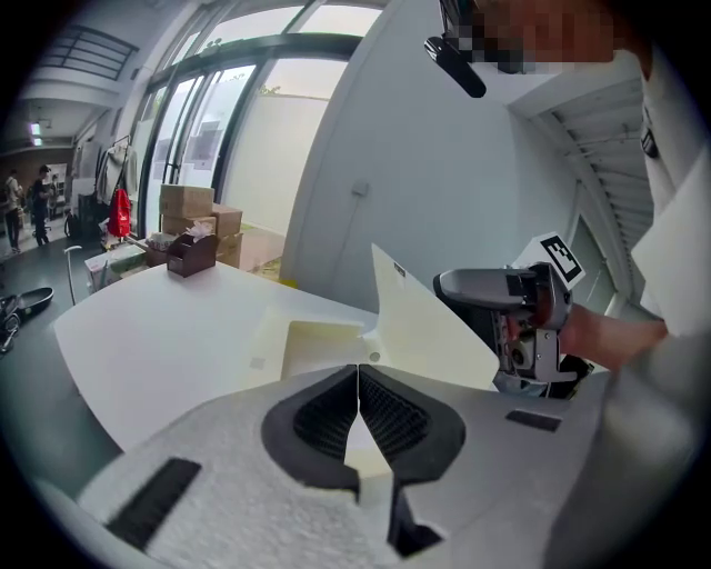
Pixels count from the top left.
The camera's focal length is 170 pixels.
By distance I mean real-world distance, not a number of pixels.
What distance separates the point at column 428, row 260 from the point at column 209, row 289? -> 1132 mm or so.
Estimate the distance between the camera and the point at column 224, row 340. -> I'd say 290 mm.
What's the range from the camera to the point at column 390, row 396? -> Close to 74 mm.
Could you estimate how far the point at column 306, row 253 is from the camera? -> 1074 mm or so.
Camera-to-point at column 428, row 260 range? -> Depth: 1055 mm.
Please compute the straight-line distance between the point at column 233, row 328 and the point at column 390, row 396. -> About 396 mm, straight-line.
How far do you reckon the point at column 266, row 158 is from the point at column 224, row 340? -> approx 1540 mm
